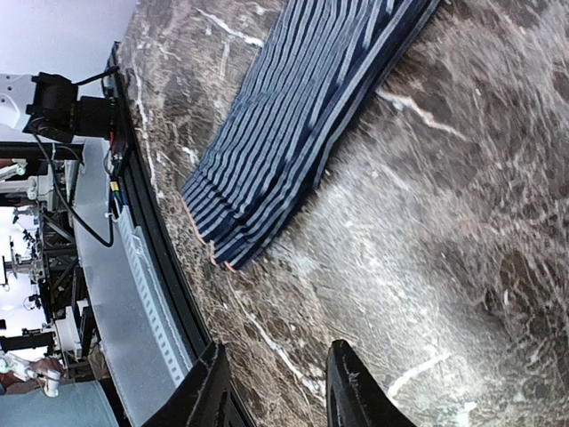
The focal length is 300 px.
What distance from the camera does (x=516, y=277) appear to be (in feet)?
0.316

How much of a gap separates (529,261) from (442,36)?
107mm

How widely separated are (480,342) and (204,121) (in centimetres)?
24.7

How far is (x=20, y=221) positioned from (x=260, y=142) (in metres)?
4.362

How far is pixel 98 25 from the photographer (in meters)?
0.444

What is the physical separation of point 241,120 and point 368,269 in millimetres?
123

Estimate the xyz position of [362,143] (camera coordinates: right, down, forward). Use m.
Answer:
(0.043, -0.035, 0.147)

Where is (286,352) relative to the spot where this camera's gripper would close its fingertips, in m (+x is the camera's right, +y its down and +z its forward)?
(0.007, 0.040, 0.094)

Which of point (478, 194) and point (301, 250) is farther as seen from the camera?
point (301, 250)

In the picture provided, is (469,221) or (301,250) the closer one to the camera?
(469,221)

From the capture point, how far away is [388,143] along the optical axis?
0.448 feet

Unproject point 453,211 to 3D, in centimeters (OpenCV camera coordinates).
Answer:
(7.7, -0.1, 11.6)

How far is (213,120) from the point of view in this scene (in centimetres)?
23.5

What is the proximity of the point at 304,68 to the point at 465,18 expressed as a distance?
0.300 ft

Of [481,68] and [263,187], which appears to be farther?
[263,187]

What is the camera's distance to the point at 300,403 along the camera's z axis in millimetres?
179

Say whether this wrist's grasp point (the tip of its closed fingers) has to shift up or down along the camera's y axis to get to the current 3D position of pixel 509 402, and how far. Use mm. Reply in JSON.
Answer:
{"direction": "down", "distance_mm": 34}

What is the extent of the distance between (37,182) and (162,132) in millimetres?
1150

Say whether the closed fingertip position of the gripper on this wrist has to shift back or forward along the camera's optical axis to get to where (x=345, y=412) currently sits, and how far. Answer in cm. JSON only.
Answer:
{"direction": "back", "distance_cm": 3.3}

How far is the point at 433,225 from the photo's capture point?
12.3 cm

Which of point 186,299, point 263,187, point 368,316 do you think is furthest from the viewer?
point 186,299

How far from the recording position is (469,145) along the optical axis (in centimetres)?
10.9

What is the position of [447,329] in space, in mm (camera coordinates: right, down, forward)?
(78, 53, 117)

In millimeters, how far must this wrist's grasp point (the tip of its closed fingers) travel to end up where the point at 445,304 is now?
81

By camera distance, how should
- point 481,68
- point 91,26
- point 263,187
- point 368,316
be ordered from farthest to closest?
point 91,26, point 263,187, point 368,316, point 481,68

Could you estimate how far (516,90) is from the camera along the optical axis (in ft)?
0.301

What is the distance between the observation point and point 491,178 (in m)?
0.104
